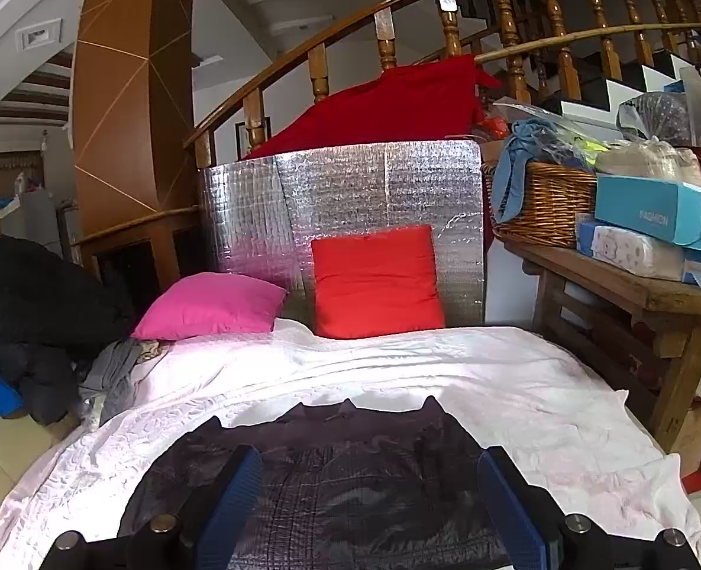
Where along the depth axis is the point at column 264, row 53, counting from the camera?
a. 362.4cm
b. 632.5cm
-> a
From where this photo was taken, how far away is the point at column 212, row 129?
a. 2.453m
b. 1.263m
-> b
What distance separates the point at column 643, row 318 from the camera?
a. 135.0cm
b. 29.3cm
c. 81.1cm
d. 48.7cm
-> d
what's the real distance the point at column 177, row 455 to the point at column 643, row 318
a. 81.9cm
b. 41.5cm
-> a
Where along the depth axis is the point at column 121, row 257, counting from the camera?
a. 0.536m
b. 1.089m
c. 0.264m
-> b
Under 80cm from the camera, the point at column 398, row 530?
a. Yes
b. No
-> a
